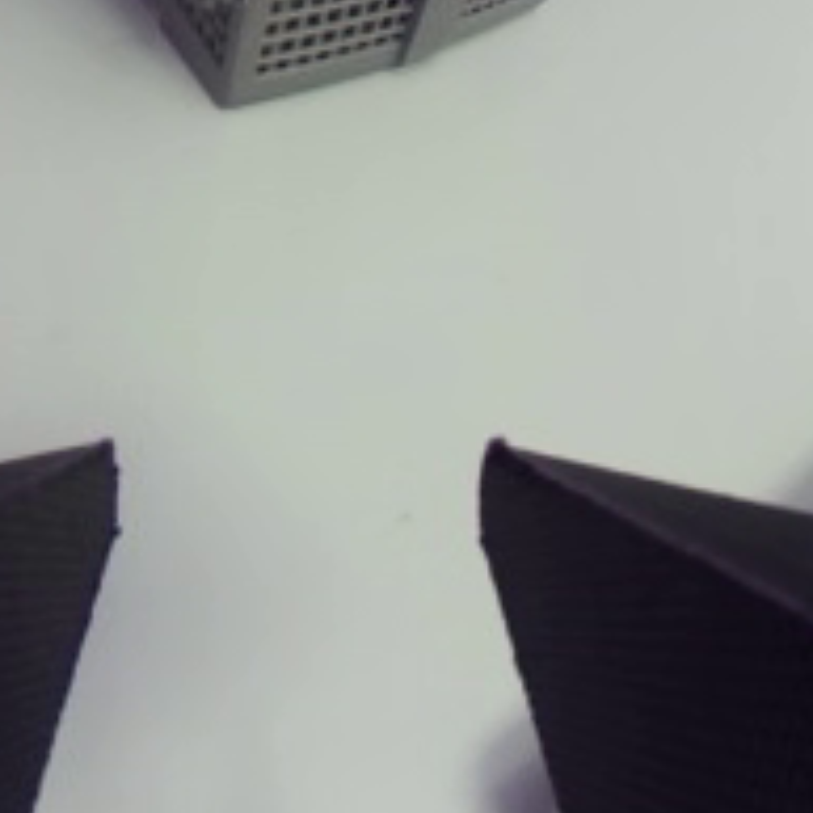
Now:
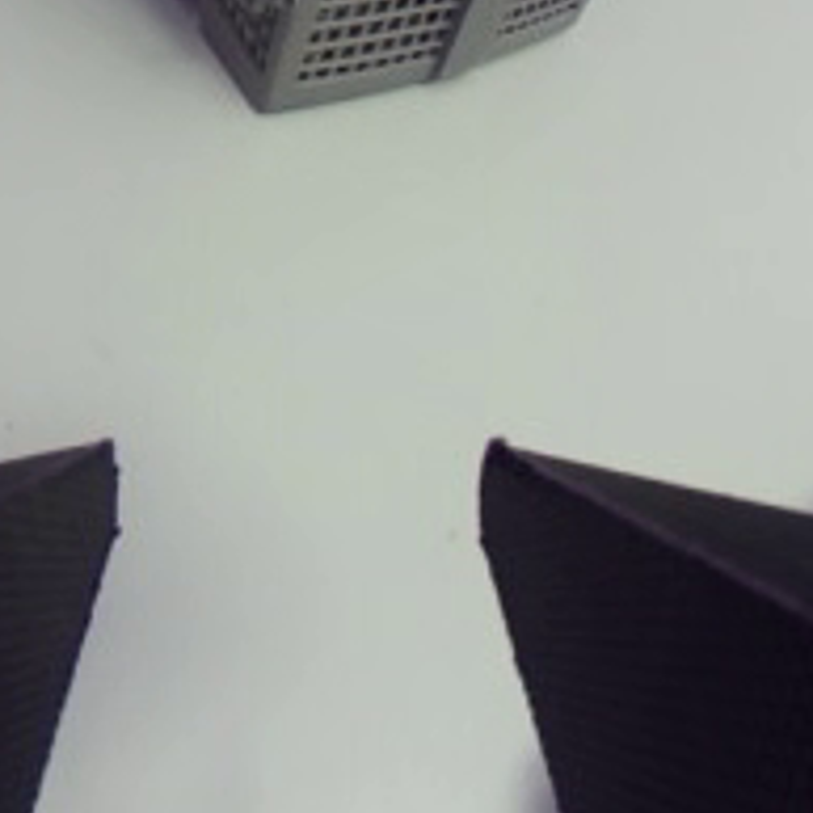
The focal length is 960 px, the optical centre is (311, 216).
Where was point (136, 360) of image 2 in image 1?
[101, 350]
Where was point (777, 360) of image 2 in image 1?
[755, 334]
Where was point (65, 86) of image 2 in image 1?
[30, 79]
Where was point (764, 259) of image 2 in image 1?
[742, 231]
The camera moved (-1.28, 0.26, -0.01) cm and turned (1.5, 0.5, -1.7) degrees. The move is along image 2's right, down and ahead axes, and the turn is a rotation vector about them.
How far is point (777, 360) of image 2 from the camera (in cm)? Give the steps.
In image 1: (755, 334)
Lens distortion: too large to triangulate
Estimated depth ≈ 28.2 cm
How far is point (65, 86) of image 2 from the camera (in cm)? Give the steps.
In image 1: (30, 79)
Lens distortion: too large to triangulate
Estimated depth ≈ 29.0 cm
